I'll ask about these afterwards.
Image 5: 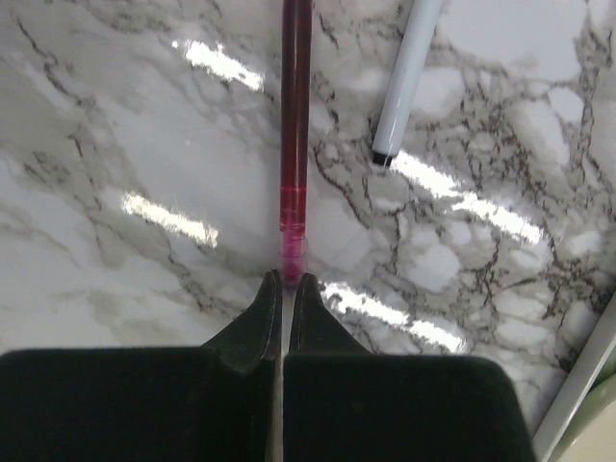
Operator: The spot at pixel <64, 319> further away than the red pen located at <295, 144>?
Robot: Yes
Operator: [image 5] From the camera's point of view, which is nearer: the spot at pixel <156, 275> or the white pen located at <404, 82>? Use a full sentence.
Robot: For the spot at pixel <156, 275> versus the white pen located at <404, 82>, closer to the camera is the white pen located at <404, 82>.
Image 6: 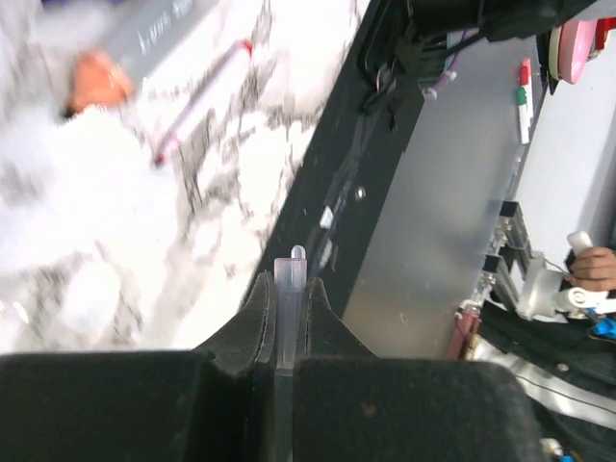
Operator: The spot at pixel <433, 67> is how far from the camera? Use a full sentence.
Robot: The distance from the camera to the spot at pixel <433, 67> is 38.5 cm.
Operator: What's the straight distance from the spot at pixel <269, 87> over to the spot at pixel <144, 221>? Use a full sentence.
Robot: Taking depth into account, the spot at pixel <269, 87> and the spot at pixel <144, 221> are 11.5 cm apart.
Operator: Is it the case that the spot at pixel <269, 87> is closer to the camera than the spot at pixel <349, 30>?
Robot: Yes
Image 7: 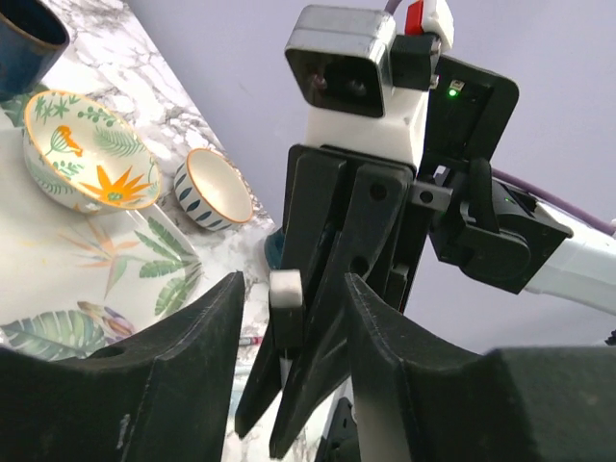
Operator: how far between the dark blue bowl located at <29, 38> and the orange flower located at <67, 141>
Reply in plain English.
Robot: Straight-line distance, the dark blue bowl located at <29, 38> to the orange flower located at <67, 141>: 8.9 cm.
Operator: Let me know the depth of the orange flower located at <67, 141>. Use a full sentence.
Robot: The orange flower located at <67, 141> has a depth from the camera of 34.8 cm.
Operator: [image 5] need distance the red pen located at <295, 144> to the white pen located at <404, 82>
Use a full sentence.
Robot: The estimated distance from the white pen located at <404, 82> to the red pen located at <295, 144> is 4.5 cm.
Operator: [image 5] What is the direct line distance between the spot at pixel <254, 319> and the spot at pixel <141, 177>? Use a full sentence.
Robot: The vector from the spot at pixel <254, 319> to the spot at pixel <141, 177> has a length of 7.8 cm.
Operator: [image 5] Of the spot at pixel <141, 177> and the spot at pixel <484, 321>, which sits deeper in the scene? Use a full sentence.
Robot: Seen from the camera, of the spot at pixel <141, 177> and the spot at pixel <484, 321> the further one is the spot at pixel <484, 321>.
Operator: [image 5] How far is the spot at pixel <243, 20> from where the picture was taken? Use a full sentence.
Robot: Seen from the camera, the spot at pixel <243, 20> lies at a depth of 12.7 cm.
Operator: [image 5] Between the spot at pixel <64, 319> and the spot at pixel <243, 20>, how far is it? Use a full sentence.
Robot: The distance from the spot at pixel <243, 20> to the spot at pixel <64, 319> is 13.7 cm.
